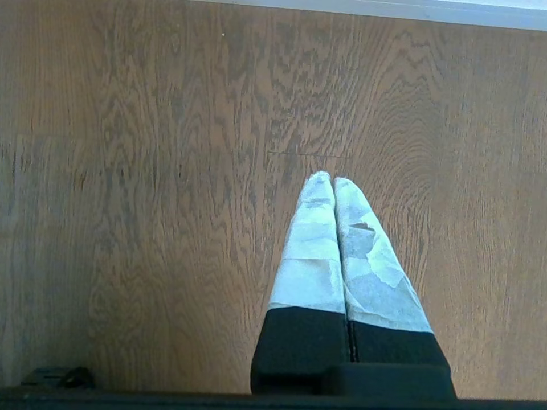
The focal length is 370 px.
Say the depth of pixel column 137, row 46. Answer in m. 0.576 m
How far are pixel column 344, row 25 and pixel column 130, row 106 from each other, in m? 0.351 m
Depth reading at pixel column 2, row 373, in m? 0.610 m
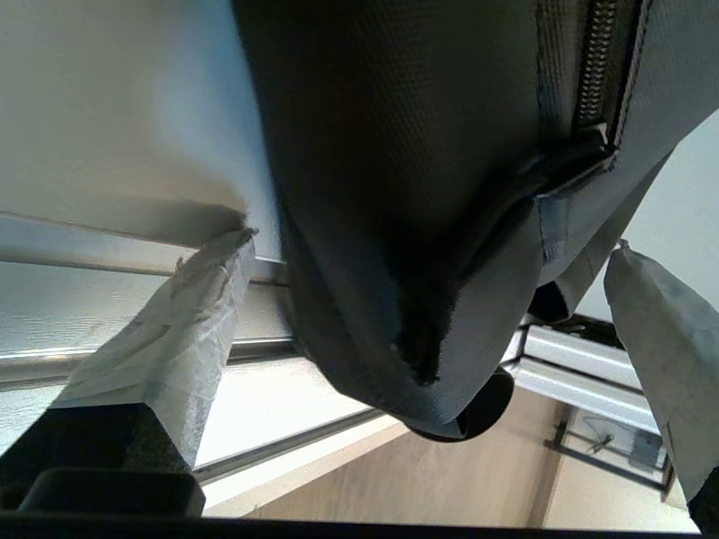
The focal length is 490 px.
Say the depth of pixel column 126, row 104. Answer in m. 0.128 m
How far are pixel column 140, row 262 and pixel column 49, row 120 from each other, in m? 0.044 m
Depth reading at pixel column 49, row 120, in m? 0.114 m
